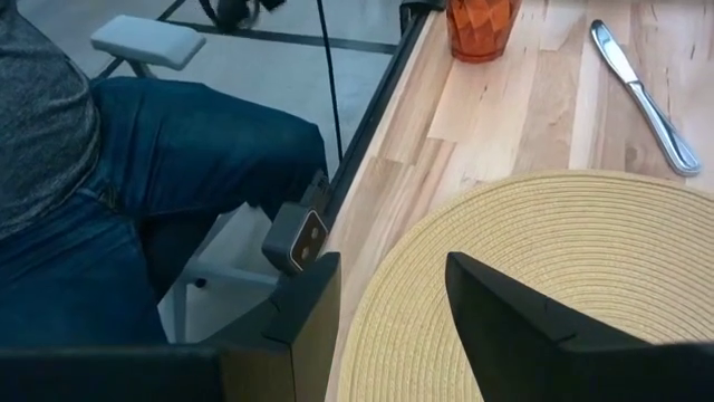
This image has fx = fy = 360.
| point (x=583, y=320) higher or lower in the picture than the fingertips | lower |
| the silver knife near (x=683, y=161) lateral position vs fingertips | right: 26.4 cm |
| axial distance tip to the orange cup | 31.2 cm |
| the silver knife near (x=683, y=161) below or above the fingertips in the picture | above |
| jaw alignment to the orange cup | right: 11.4 cm / up: 10.3 cm |
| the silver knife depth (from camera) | 30.4 cm |
